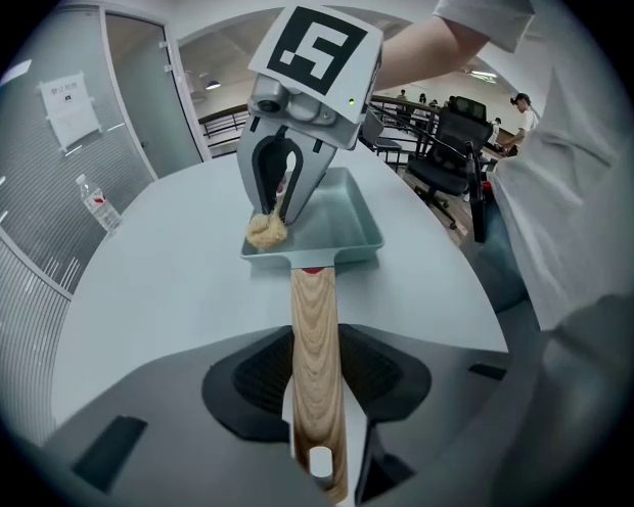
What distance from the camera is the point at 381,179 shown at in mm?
311

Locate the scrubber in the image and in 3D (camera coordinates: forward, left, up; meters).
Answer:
(266,231), at (0.156, 0.053, 0.023)

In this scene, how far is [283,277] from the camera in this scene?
0.595ft

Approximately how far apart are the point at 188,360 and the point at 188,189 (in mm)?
437

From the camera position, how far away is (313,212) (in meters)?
0.245

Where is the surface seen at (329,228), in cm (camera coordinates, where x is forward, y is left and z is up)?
(22.5, -1.9, 3.7)

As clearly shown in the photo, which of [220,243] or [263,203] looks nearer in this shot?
[263,203]

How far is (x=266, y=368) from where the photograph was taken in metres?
0.068

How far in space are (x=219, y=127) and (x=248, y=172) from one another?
3222 mm

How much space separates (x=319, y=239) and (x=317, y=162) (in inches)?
4.32

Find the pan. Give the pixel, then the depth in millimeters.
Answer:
(344, 229), 223 millimeters

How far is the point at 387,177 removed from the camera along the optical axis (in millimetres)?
318

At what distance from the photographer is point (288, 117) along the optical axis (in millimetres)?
97

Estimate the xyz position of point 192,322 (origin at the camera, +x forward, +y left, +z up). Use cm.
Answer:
(14.6, 14.9, -8.4)

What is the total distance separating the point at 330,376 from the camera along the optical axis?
0.084 meters

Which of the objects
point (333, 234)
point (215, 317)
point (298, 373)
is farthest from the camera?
point (333, 234)

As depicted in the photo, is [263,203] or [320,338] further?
[263,203]

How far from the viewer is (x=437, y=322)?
0.136 m

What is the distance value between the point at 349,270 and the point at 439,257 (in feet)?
0.447

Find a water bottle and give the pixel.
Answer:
[97, 205]
